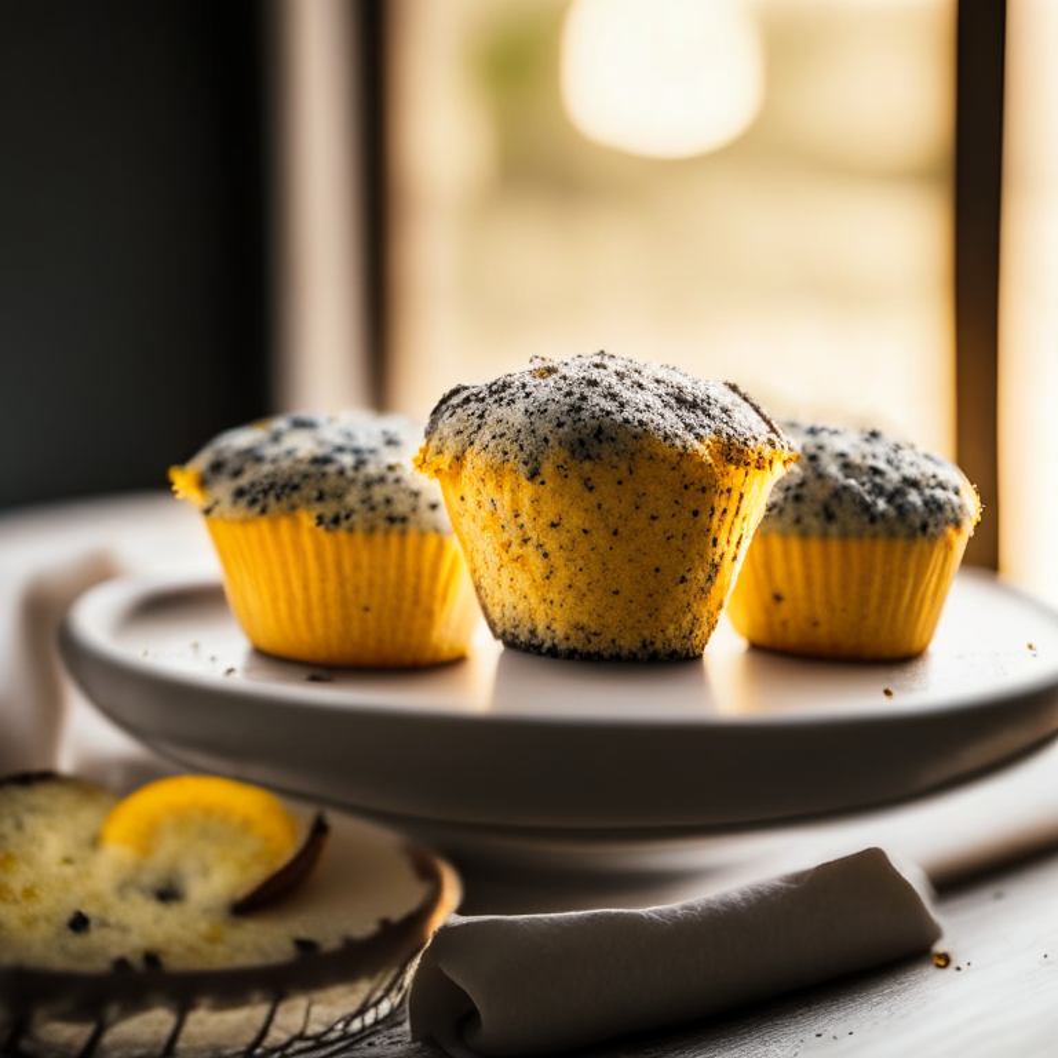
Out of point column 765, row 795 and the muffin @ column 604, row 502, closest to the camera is point column 765, row 795.
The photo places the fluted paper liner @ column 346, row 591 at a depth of 404 mm.
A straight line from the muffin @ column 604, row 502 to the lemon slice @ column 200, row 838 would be 119 mm long.
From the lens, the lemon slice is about 395 mm away.
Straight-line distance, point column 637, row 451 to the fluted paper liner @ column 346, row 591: 80 mm.
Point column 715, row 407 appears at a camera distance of 380 mm.
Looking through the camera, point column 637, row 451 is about 367 mm away.
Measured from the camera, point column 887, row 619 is 386 mm away.
